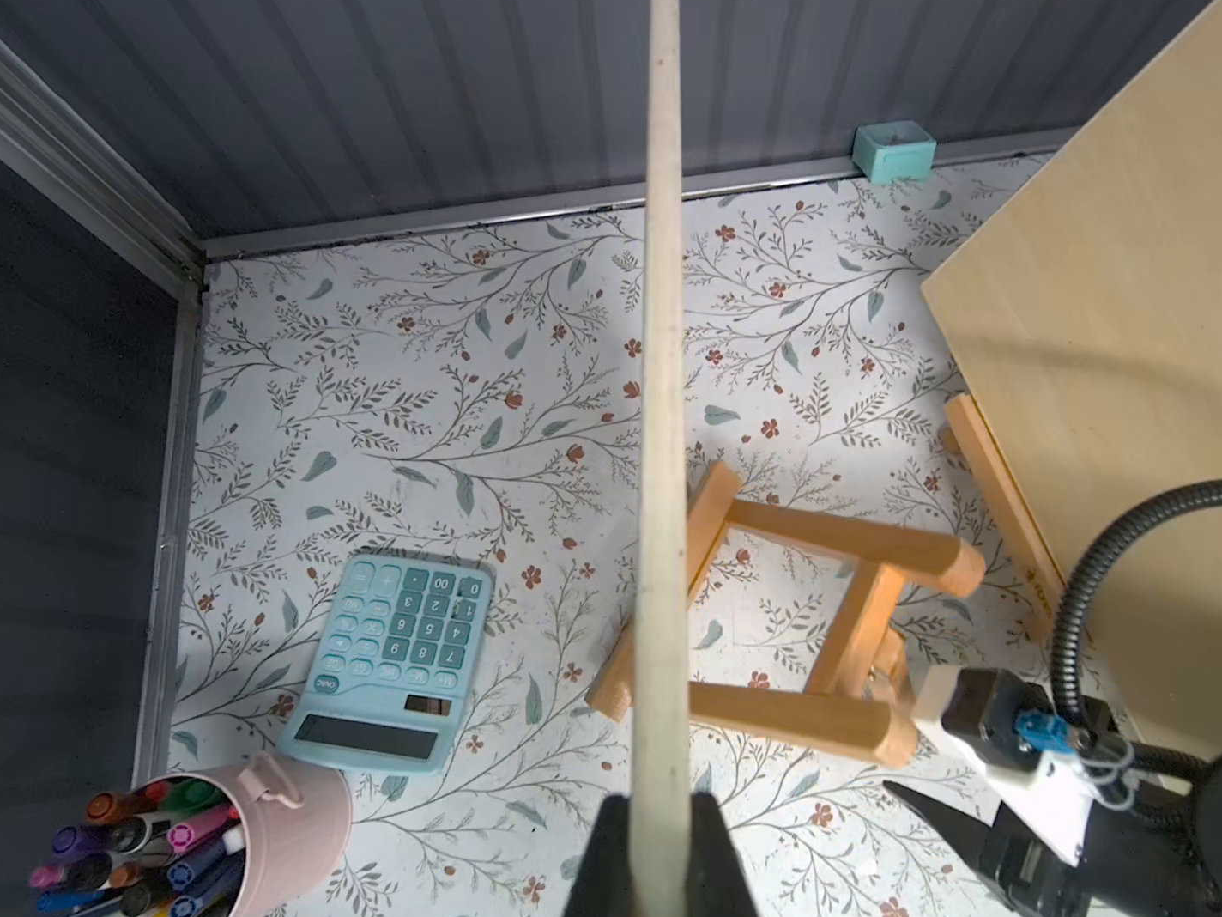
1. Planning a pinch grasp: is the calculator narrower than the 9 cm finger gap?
No.
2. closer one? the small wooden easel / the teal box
small wooden easel
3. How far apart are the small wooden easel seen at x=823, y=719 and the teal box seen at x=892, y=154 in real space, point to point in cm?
50.9
